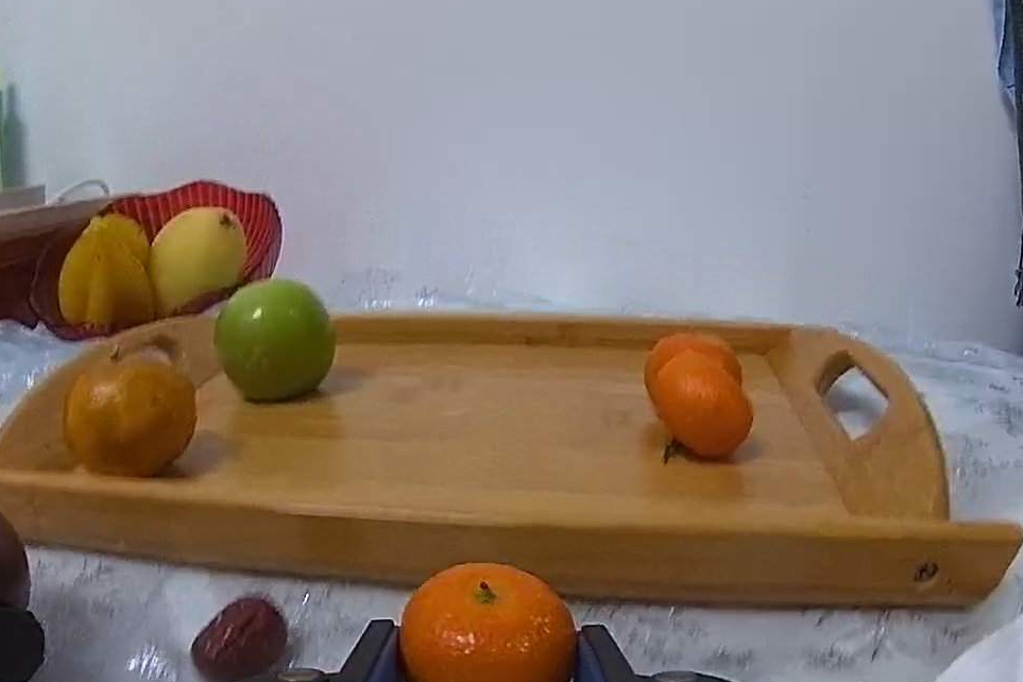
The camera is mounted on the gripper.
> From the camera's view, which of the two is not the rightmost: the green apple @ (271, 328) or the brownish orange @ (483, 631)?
The green apple
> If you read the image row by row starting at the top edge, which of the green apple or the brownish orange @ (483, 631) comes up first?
The green apple
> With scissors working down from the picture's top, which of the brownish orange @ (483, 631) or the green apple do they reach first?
The green apple
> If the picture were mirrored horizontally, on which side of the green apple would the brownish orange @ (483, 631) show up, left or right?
Left
